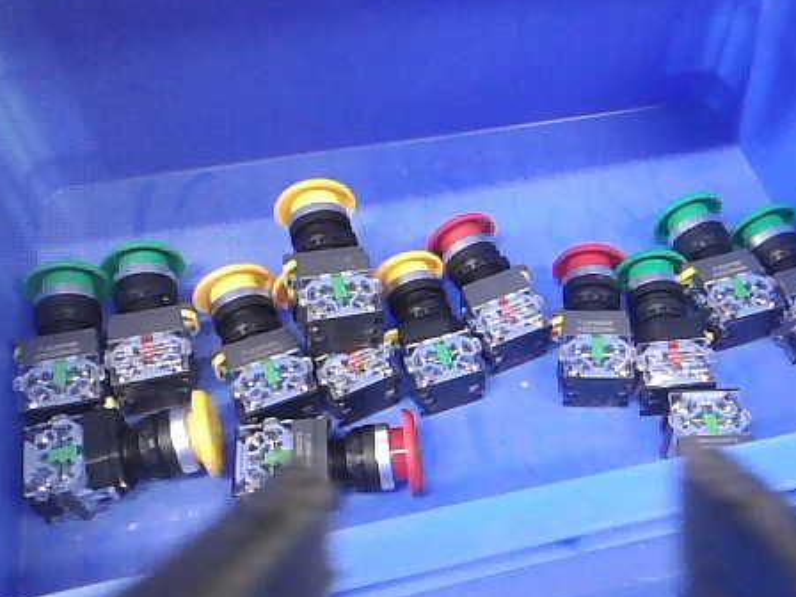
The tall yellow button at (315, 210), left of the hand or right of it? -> left
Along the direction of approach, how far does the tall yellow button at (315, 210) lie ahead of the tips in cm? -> 29.8
